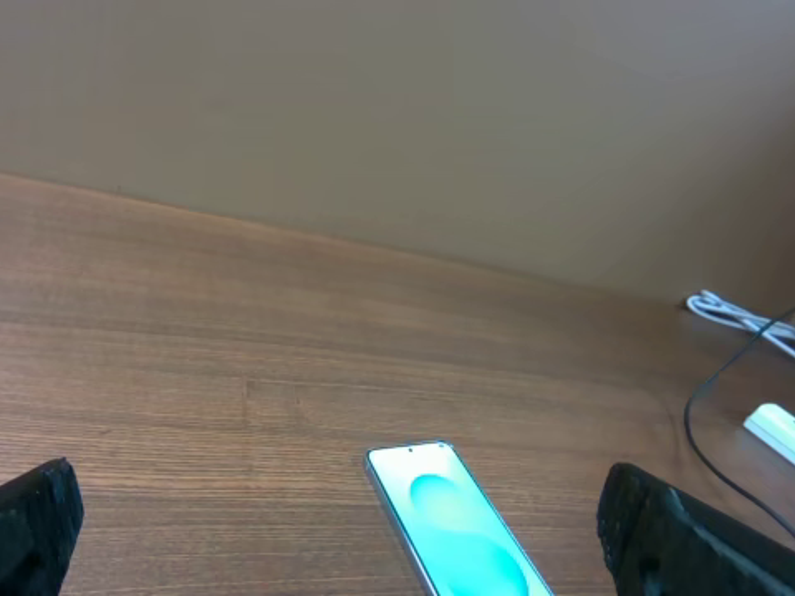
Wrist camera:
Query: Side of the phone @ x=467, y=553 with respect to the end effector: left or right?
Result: Right
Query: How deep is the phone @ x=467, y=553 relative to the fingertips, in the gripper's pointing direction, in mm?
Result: 138mm
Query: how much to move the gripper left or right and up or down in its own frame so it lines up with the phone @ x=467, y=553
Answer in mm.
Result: Right by 68mm, then down by 191mm
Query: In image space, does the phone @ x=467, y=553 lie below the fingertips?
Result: Yes
